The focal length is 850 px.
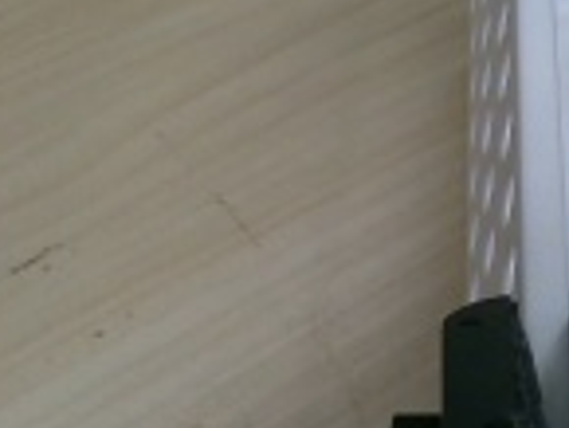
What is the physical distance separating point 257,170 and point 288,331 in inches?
1.86

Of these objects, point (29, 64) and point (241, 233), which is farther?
point (29, 64)

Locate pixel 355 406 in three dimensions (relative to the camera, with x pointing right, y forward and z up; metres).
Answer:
(0.016, 0.185, -0.042)

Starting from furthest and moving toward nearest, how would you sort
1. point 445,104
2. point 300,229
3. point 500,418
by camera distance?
point 445,104 → point 300,229 → point 500,418

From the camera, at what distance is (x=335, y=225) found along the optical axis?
0.700ft

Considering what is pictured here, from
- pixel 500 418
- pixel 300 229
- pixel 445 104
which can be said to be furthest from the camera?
pixel 445 104

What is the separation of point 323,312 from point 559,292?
0.343ft

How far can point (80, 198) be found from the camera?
0.22 meters

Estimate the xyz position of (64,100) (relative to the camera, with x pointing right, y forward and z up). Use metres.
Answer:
(-0.055, 0.243, 0.029)

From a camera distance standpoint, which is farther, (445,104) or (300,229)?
(445,104)

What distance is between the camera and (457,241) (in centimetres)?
20.8

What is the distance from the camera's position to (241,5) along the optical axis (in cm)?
26.0

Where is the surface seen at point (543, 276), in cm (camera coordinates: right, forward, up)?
(3.1, 10.0, -0.7)

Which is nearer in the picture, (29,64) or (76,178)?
(76,178)

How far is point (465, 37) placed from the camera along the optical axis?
0.25 meters

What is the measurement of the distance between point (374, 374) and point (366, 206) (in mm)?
46

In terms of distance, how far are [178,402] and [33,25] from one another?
12.4 centimetres

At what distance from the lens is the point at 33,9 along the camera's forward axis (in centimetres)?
26.3

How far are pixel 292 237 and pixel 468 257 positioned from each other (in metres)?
0.04

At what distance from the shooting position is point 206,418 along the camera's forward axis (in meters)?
0.19

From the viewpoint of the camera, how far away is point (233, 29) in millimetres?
255

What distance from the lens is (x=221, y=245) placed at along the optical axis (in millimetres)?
212
